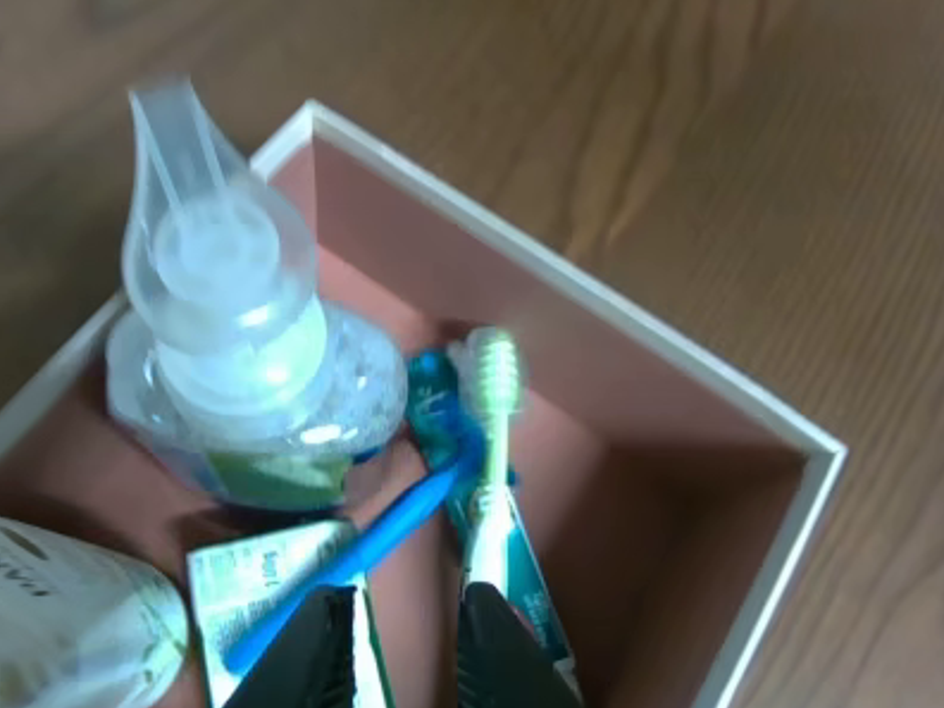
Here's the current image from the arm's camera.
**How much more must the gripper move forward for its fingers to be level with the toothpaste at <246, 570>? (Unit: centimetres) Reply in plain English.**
About 12.0 centimeters.

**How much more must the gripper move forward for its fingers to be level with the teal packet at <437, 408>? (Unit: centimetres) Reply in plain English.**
About 17.3 centimeters.

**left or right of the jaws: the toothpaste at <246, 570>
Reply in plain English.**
Pretty sure it's left.

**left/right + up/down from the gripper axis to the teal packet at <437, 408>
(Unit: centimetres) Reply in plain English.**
Shift 1.9 centimeters to the right and 7.1 centimeters down.

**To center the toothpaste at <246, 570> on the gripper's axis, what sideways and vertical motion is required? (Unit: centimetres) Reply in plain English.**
The in-plane displacement from the gripper axis to the toothpaste at <246, 570> amounts to 4.4 centimeters to the left and 10.0 centimeters down.

